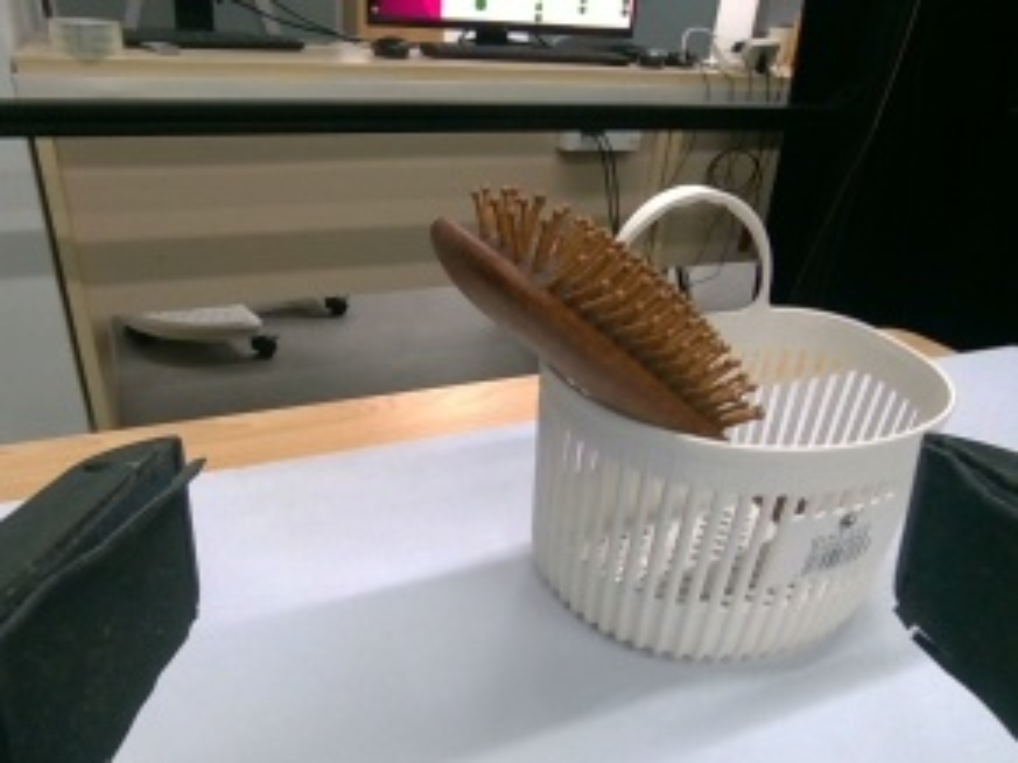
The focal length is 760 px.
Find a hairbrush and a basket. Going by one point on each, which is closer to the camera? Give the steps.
Hairbrush: pixel (550, 278), depth ≈ 21.8 cm
Basket: pixel (711, 540), depth ≈ 25.8 cm
Compare the depths: 21.8 < 25.8
Closer: hairbrush
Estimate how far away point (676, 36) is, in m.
1.93
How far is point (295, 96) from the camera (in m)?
1.24
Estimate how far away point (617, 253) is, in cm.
22.8
